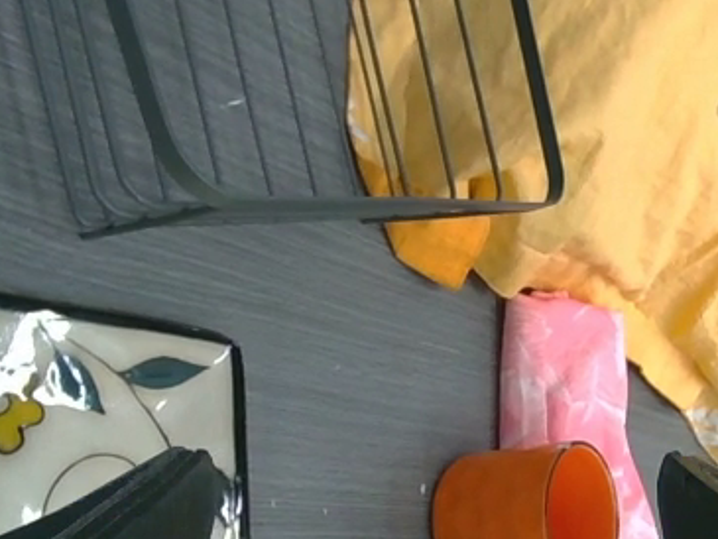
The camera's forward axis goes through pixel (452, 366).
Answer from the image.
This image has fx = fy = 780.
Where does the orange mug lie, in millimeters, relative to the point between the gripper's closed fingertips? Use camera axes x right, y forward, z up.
44, 282, -70
